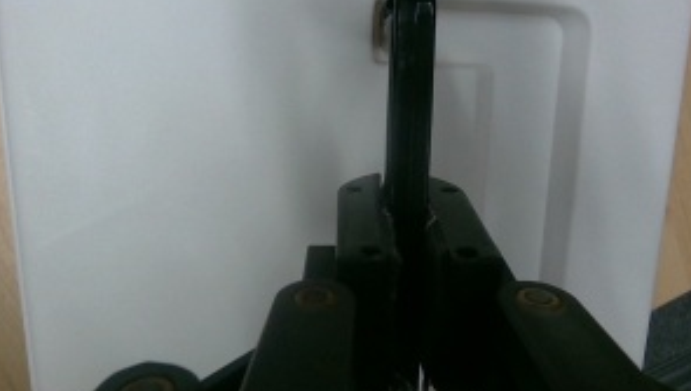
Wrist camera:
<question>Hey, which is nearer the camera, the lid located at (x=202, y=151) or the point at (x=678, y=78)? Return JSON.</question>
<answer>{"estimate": "lid located at (x=202, y=151)"}</answer>
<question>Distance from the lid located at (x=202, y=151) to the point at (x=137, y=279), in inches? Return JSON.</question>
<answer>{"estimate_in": 2.0}</answer>
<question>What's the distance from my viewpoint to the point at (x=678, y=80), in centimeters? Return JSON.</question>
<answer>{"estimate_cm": 20.8}</answer>
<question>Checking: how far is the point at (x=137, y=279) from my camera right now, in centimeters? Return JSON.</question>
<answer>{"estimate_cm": 17.7}</answer>
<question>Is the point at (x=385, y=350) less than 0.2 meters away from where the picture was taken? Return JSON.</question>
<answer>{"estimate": true}</answer>
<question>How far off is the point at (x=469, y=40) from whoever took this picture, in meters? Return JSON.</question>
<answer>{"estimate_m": 0.186}</answer>
